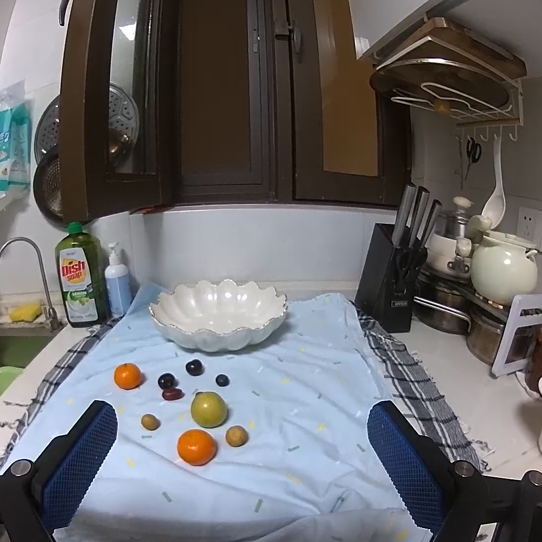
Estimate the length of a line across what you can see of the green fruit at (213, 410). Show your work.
Physical size: about 4.9 cm
Opposite edges: (190, 410), (227, 410)
Apparent size = 227 - 190 = 37 px
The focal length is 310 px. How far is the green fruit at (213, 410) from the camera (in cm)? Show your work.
Depth = focal length * physical size / apparent size = 310 * 4.9 / 37 = 41.1 cm
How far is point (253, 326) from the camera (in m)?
0.66
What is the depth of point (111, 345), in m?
0.59
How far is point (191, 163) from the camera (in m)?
0.81
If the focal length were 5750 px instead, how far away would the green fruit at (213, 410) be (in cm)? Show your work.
Depth = focal length * physical size / apparent size = 5750 * 4.9 / 37 = 761.5 cm
